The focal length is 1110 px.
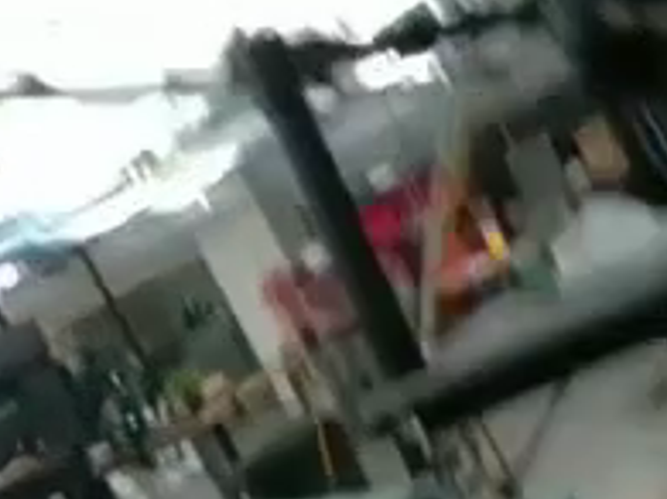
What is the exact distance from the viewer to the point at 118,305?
14.809ft

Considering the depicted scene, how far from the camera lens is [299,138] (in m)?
1.095

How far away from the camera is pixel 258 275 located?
4338 millimetres

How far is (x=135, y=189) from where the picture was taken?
4.438 metres

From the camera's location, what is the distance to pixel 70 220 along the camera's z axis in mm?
4477

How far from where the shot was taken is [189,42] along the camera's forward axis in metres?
4.239

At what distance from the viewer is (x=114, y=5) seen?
4211 mm
